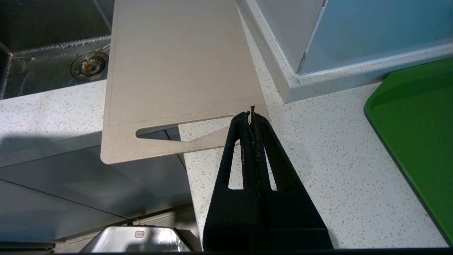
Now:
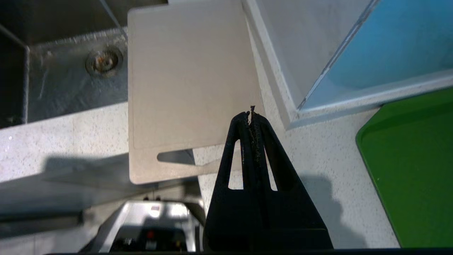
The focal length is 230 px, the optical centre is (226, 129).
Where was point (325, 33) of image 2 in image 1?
out of view
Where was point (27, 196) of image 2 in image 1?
out of view
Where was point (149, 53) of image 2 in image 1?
[134, 32]
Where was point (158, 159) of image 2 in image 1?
[137, 136]
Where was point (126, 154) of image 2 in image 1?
[100, 132]
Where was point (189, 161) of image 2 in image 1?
[173, 139]
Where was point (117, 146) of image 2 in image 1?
[89, 123]
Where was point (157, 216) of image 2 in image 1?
[141, 242]
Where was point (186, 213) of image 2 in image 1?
[175, 239]
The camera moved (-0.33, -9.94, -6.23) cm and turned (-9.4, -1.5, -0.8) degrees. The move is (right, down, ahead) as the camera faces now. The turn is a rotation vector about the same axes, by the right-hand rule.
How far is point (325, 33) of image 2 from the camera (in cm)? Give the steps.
In image 1: out of view, so can't triangulate
Estimated depth ≈ 22.8 cm
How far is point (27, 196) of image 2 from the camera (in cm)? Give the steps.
In image 1: out of view, so can't triangulate
Estimated depth ≈ 56.3 cm
